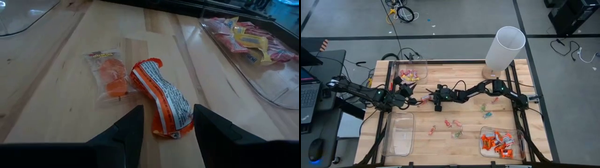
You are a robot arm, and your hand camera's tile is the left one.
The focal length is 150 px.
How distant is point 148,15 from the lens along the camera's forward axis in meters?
0.271

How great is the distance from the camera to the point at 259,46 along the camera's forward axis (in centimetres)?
23.0

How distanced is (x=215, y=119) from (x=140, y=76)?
0.067 m

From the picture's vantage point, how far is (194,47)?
0.713ft

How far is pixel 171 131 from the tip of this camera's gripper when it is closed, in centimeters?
1.5

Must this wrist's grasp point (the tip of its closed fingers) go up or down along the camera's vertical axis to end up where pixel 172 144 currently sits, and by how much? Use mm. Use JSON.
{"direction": "down", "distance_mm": 23}

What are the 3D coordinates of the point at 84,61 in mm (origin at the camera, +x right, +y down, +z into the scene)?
(-65, -23, 151)

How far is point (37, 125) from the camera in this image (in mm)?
97

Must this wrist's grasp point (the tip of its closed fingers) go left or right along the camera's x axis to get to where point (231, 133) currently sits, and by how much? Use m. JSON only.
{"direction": "right", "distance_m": 0.024}

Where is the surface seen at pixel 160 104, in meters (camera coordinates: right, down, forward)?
(0.007, 0.014, 0.106)

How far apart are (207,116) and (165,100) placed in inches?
1.32

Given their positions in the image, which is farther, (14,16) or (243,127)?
(14,16)

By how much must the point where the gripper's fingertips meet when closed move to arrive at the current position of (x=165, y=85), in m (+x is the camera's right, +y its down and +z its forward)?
(0.001, -0.018, 0.008)

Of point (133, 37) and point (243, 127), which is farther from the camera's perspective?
point (133, 37)

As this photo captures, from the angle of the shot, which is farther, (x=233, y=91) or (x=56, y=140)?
(x=233, y=91)

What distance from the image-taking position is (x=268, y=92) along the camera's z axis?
173 mm

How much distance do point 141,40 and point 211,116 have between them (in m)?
0.147

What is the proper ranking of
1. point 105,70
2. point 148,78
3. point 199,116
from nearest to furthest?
1. point 199,116
2. point 148,78
3. point 105,70

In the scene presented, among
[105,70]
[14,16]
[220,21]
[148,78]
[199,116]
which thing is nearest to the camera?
[199,116]

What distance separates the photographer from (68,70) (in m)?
0.137

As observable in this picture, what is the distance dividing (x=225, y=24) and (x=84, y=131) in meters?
0.276

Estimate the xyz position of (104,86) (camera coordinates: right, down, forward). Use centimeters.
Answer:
(-4.0, 0.1, 13.2)

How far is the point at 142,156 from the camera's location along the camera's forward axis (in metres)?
0.096

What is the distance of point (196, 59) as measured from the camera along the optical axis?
0.196 metres

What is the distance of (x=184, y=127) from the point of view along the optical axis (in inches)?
4.26

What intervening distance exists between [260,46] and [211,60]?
99mm

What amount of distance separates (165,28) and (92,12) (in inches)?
4.62
